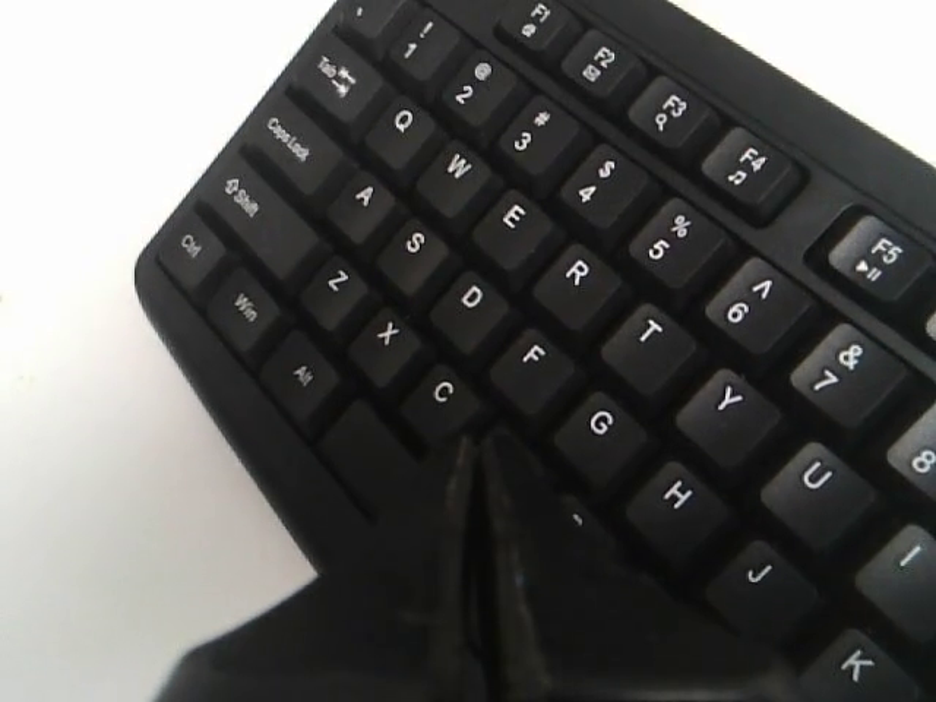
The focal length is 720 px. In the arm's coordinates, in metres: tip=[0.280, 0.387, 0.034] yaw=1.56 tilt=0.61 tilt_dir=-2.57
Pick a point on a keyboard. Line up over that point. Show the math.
Keyboard: pixel (563, 223)
Going straight down, the gripper lands at: (520, 508)
Gap right in the picture ≈ 0.008 m
Gap up in the picture ≈ 0.060 m
Picture right, in the arm's axes = (cos(yaw), sin(yaw)) = (cos(1.56), sin(1.56)) = (0.011, 1.000)
Picture up, in the arm's axes = (-sin(yaw), cos(yaw)) = (-1.000, 0.011)
Move = gap right · picture right + gap up · picture up = 0.008 · (0.011, 1.000) + 0.060 · (-1.000, 0.011) = (-0.060, 0.009) m
Goal = tip + move = (0.280, 0.387) + (-0.060, 0.009) = (0.220, 0.396) m
Distance to move = √((-0.060)² + 0.009²) = 0.061 m
Lined up before moving (within 0.02 m)? 0.061 ≥ 0.02, so no
